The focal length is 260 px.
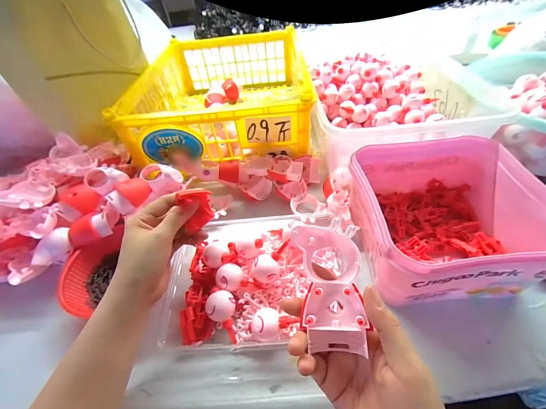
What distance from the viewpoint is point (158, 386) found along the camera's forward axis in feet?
0.910

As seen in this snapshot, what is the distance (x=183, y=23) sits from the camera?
1.301 metres

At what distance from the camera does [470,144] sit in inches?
13.76

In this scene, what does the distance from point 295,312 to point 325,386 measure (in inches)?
2.39

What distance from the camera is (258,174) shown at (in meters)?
0.453

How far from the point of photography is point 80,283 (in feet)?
1.139

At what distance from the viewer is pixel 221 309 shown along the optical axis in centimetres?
29.2

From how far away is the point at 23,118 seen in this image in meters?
0.627

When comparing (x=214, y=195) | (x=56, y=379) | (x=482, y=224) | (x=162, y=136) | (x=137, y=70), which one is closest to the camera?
(x=56, y=379)

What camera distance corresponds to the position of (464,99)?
0.439m

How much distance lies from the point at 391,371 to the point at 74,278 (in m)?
0.383

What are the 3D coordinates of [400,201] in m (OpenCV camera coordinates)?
(0.194, -0.004, 0.387)

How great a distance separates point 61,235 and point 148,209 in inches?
7.00

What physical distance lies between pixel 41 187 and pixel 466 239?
2.023 ft

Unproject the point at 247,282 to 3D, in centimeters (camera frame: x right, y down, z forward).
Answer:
(-3.2, 9.8, 32.0)

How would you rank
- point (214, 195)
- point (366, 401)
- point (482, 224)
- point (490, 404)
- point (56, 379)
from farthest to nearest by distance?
point (490, 404), point (214, 195), point (482, 224), point (56, 379), point (366, 401)

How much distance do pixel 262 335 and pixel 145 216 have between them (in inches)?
7.11

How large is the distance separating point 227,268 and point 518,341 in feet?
1.087

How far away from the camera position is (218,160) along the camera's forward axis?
0.482 meters

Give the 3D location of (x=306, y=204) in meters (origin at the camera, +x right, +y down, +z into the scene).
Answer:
(0.056, 0.000, 0.432)

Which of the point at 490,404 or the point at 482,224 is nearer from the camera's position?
the point at 482,224

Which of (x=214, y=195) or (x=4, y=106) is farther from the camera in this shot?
(x=4, y=106)
